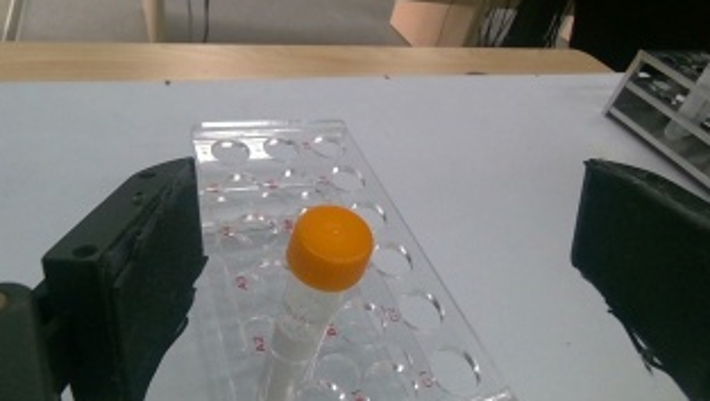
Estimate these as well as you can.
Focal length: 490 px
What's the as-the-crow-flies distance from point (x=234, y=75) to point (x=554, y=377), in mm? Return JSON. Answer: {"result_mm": 346}
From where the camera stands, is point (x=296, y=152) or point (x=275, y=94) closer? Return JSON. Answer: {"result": "point (x=296, y=152)"}
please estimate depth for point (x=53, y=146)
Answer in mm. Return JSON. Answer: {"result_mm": 294}
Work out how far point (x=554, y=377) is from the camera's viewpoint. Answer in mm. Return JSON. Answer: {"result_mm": 260}
